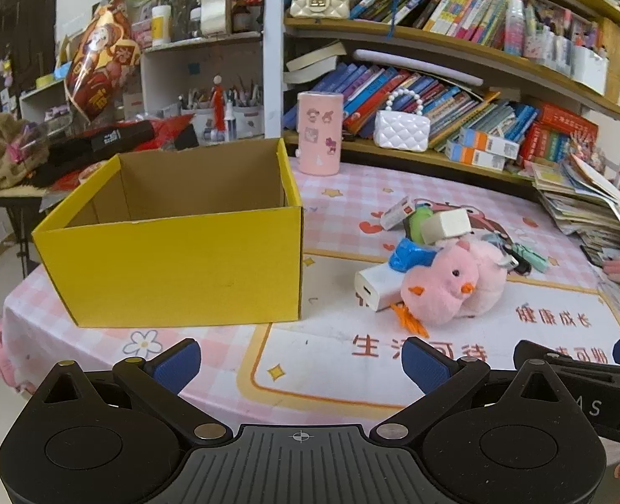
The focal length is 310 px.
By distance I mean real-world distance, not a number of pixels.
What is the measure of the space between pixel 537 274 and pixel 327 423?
1.222 feet

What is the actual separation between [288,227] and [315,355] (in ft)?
0.364

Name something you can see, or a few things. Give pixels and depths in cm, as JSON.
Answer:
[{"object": "counter", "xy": [333, 187], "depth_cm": 55.6}, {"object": "yellow box", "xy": [176, 266], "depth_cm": 23.3}, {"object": "blue wrapper", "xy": [409, 255], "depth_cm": 29.6}, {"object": "white power bank", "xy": [378, 286], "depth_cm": 29.3}]

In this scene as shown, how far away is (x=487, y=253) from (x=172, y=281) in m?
0.285

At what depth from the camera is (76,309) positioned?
0.240 meters

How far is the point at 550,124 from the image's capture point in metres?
0.592

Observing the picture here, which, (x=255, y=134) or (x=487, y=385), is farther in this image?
(x=255, y=134)

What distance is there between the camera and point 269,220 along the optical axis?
0.222 metres

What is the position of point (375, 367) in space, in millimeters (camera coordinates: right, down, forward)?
(56, 97, 246)

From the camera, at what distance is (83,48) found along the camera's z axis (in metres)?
0.556

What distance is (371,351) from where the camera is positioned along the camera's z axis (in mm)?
261

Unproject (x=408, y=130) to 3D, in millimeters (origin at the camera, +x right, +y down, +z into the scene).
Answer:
(219, -271, 633)

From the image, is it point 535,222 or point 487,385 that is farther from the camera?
point 535,222

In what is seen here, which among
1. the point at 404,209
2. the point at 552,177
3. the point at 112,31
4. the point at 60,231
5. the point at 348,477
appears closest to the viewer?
the point at 348,477

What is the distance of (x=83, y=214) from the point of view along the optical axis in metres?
0.270

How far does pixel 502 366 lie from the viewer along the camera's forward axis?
0.242 metres

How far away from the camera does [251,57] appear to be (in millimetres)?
836

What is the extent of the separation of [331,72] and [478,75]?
0.380m
